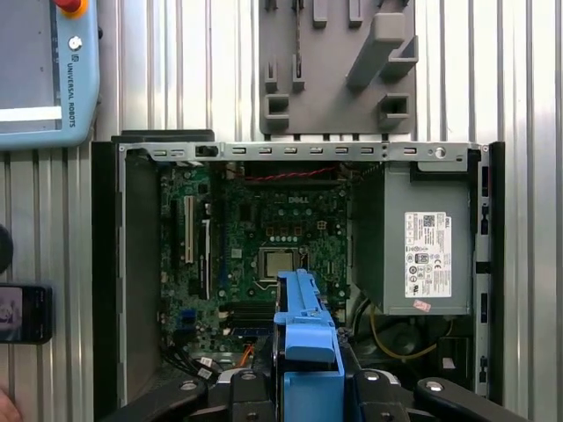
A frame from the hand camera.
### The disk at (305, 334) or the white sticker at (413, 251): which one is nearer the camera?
The disk

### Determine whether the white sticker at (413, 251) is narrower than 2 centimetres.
No

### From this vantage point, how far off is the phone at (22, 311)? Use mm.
~459 millimetres

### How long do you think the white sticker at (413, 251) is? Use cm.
~7.6 centimetres

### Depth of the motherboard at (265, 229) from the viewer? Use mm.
~453 millimetres

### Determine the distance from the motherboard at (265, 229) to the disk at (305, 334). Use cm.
~33.0 centimetres

